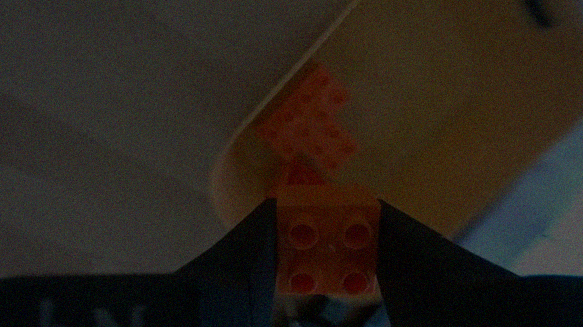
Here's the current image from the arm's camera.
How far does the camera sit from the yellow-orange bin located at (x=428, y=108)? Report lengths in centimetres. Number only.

24.8

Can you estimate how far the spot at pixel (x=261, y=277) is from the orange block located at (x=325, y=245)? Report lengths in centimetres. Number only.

2.6

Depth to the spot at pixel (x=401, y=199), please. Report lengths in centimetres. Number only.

24.7

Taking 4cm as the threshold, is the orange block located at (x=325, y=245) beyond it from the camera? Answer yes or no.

yes

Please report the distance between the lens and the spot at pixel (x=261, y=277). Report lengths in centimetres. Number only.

7.1

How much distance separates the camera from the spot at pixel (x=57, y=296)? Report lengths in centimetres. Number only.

3.5

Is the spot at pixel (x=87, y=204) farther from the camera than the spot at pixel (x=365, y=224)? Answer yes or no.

yes

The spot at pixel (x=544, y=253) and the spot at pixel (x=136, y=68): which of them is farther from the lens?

spot at pixel (x=544, y=253)

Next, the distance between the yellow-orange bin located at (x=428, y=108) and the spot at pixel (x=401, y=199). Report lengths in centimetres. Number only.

8.0

